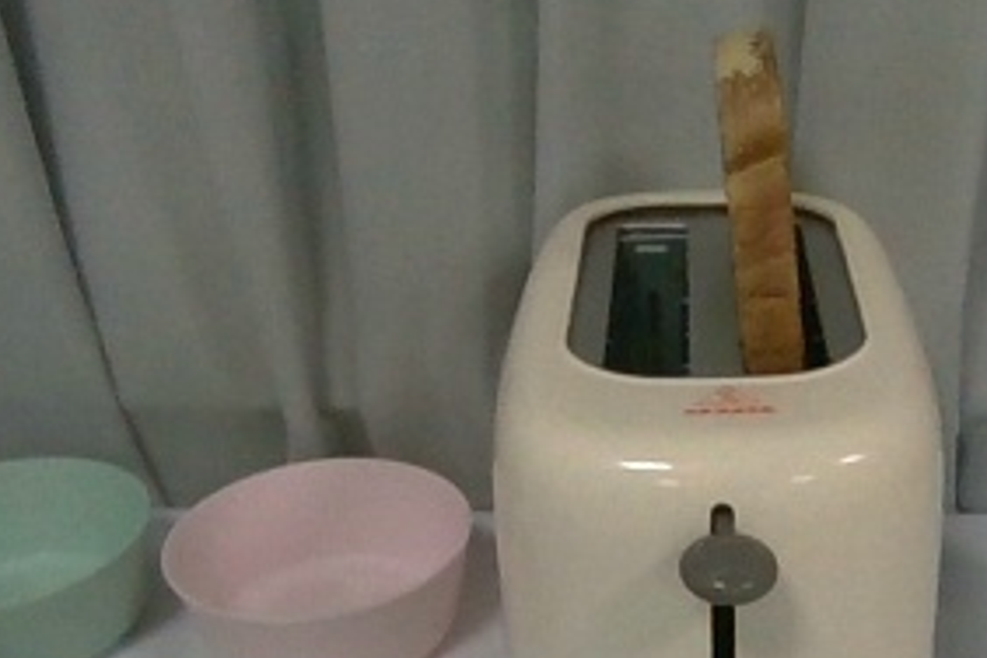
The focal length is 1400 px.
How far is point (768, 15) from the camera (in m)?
0.502
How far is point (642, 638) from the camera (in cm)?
37.6
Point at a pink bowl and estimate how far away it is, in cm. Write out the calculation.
Location: (316, 568)
Edge pixels: (169, 577), (460, 577)
Apparent span = 460 - 169 = 291 px
Physical span ≈ 11.4 cm
Depth = focal length * physical span / apparent span = 1400 * 11.4 / 291 = 54.8 cm
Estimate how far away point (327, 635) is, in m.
0.498
